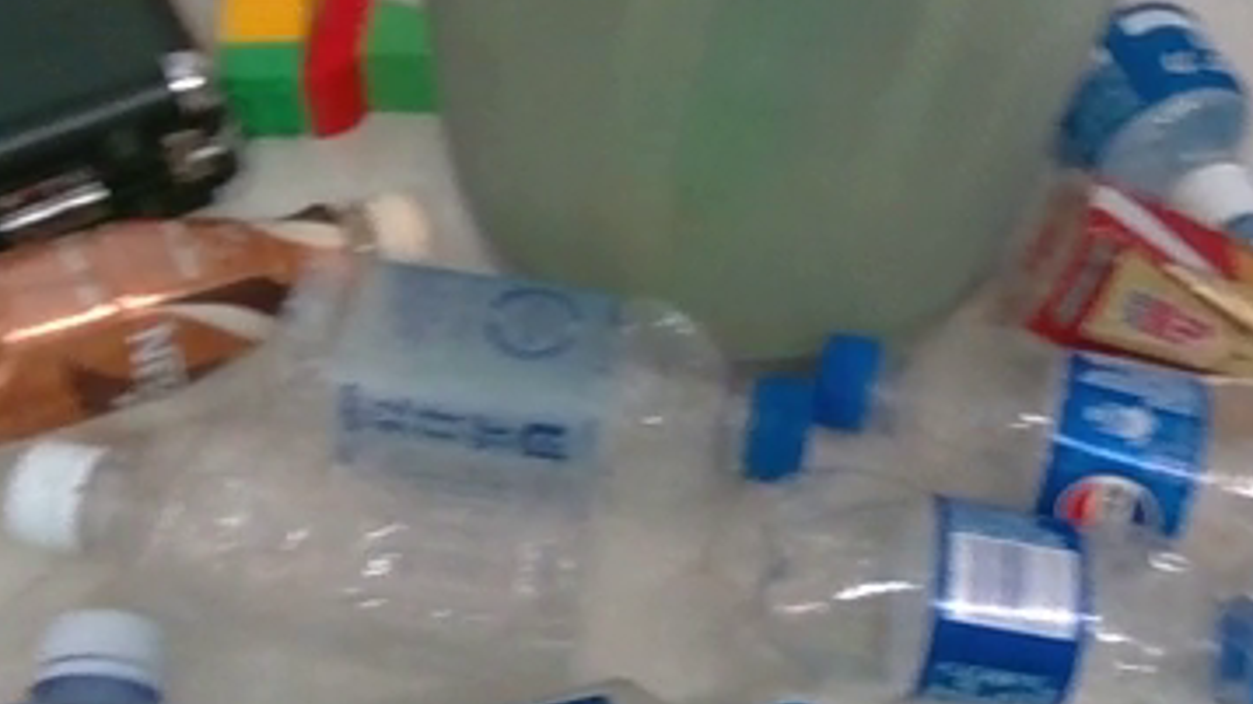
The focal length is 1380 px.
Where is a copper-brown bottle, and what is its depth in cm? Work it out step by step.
Pixel: (96, 320)
Edge pixels: (104, 229), (154, 390)
Apparent size = √((154 - 104)² + (390 - 229)²) = 169 px
Actual size ≈ 5.1 cm
Distance from the camera = focal length · actual size / apparent size = 1380 · 5.1 / 169 = 41.6 cm
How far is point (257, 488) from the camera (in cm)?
36.9
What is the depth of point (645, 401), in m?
0.400
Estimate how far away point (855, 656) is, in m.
0.362
